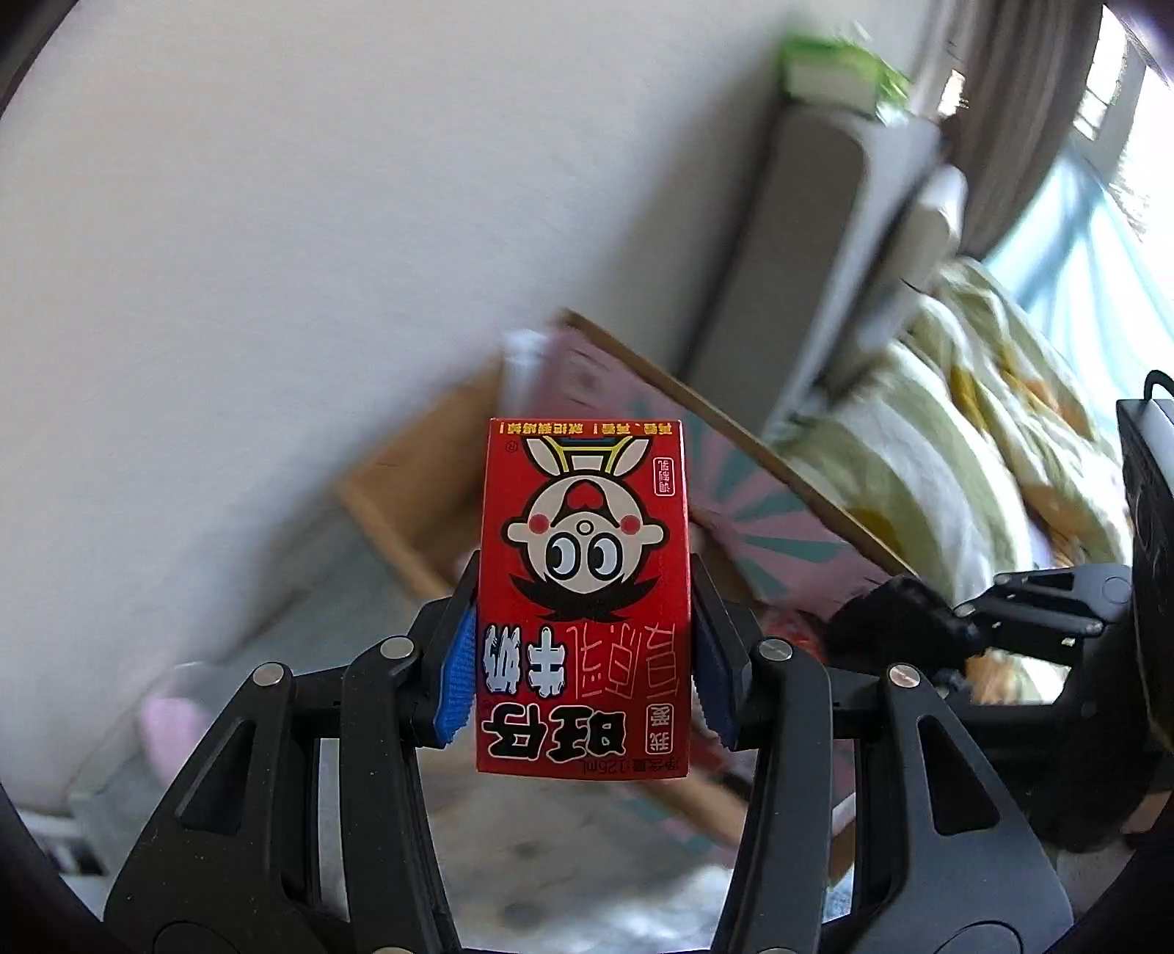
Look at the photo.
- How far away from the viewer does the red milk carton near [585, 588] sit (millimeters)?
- From the viewpoint of this photo, the red milk carton near [585, 588] is 100 millimeters away.
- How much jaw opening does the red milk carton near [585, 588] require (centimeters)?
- The span of the red milk carton near [585, 588] from edge to edge is 4.9 centimeters.
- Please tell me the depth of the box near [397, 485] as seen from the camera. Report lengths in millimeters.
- The range from the camera to the box near [397, 485] is 255 millimeters.
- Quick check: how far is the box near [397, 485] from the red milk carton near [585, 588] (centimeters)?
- In the real scene, the box near [397, 485] and the red milk carton near [585, 588] are separated by 19.3 centimeters, point to point.
